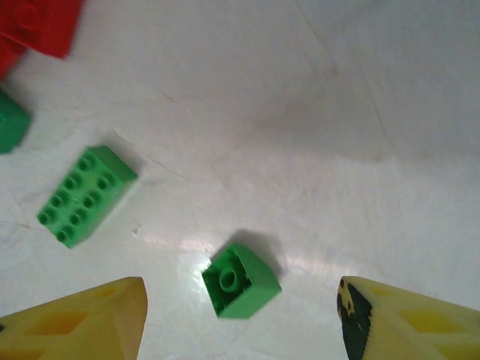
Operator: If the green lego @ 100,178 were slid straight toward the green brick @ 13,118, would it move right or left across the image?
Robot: Left
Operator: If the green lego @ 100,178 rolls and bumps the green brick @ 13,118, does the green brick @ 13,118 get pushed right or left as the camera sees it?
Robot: Left
